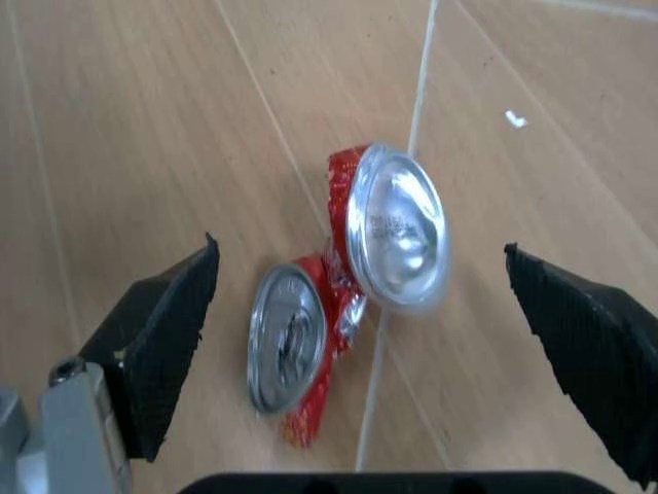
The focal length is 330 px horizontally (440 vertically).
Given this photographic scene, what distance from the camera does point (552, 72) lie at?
21.4cm

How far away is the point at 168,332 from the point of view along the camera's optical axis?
0.085 metres

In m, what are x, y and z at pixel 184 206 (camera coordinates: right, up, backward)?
(-0.087, 0.020, -0.205)

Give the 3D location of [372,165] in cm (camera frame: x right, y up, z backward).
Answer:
(2.0, 2.6, -13.8)

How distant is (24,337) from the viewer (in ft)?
0.619

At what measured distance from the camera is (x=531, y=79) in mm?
214

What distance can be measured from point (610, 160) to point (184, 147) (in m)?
0.263

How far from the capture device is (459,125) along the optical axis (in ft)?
0.683

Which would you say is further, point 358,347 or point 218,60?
point 218,60

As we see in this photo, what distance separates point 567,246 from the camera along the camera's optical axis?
182 millimetres

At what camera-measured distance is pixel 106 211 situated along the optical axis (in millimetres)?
208

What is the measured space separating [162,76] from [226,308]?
14.0 cm

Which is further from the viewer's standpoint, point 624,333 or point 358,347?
point 358,347

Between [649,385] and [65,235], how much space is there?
0.269 m

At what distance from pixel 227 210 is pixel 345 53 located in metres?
0.115

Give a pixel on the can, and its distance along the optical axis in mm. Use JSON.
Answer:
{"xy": [350, 310], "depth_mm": 156}

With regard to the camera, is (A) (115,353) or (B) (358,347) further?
(B) (358,347)

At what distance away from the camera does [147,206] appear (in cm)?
20.7
